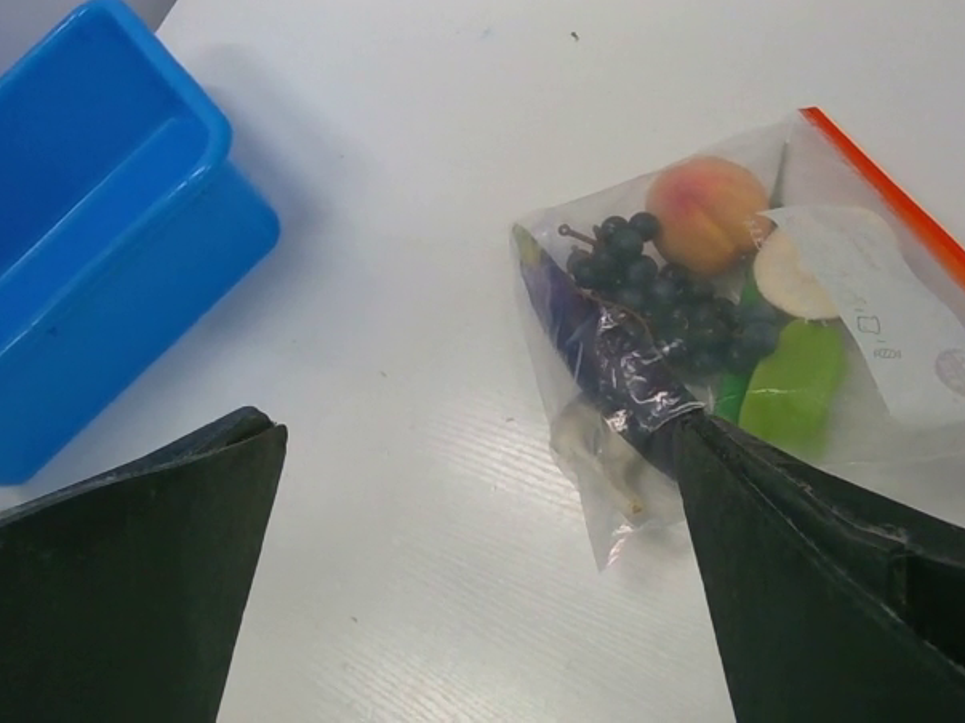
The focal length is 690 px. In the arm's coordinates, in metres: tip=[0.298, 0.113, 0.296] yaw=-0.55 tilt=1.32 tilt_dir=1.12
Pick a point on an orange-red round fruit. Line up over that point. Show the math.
Orange-red round fruit: at (704, 210)
Going straight down, the gripper lands at: (655, 567)
Offset right in the image ~ 0.055 m
Offset up in the image ~ 0.190 m
Image right, in the arm's axes = (cos(yaw), sin(yaw)) = (cos(-0.55), sin(-0.55)) = (0.853, -0.523)
Image up, in the arm's axes = (-sin(yaw), cos(yaw)) = (0.523, 0.853)
Move = offset right * image right + offset up * image up = 0.055 * (0.853, -0.523) + 0.190 * (0.523, 0.853) = (0.146, 0.133) m
Target = tip + move = (0.298, 0.113) + (0.146, 0.133) = (0.444, 0.246) m
Length of the move = sqrt(0.146**2 + 0.133**2) = 0.197 m
Lined up to begin with (within 0.02 m)? 0.197 >= 0.02, so no
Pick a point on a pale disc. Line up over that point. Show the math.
Pale disc: at (792, 275)
Going straight down, the gripper lands at: (655, 567)
Offset right in the image ~ 0.094 m
Offset up in the image ~ 0.132 m
Image right, in the arm's axes = (cos(yaw), sin(yaw)) = (cos(-0.55), sin(-0.55)) = (0.853, -0.523)
Image up, in the arm's axes = (-sin(yaw), cos(yaw)) = (0.523, 0.853)
Move = offset right * image right + offset up * image up = 0.094 * (0.853, -0.523) + 0.132 * (0.523, 0.853) = (0.149, 0.063) m
Target = tip + move = (0.298, 0.113) + (0.149, 0.063) = (0.447, 0.176) m
Length of the move = sqrt(0.149**2 + 0.063**2) = 0.162 m
Lined up to begin with (within 0.02 m)? 0.162 >= 0.02, so no
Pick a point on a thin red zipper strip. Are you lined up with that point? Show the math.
Thin red zipper strip: at (957, 259)
Going straight down, the gripper lands at: (655, 567)
Offset right in the image ~ 0.175 m
Offset up in the image ~ 0.140 m
Image right, in the arm's axes = (cos(yaw), sin(yaw)) = (cos(-0.55), sin(-0.55)) = (0.853, -0.523)
Image up, in the arm's axes = (-sin(yaw), cos(yaw)) = (0.523, 0.853)
Move = offset right * image right + offset up * image up = 0.175 * (0.853, -0.523) + 0.140 * (0.523, 0.853) = (0.222, 0.028) m
Target = tip + move = (0.298, 0.113) + (0.222, 0.028) = (0.520, 0.141) m
Length of the move = sqrt(0.222**2 + 0.028**2) = 0.224 m
Lined up (within 0.02 m)? 0.224 >= 0.02, so no
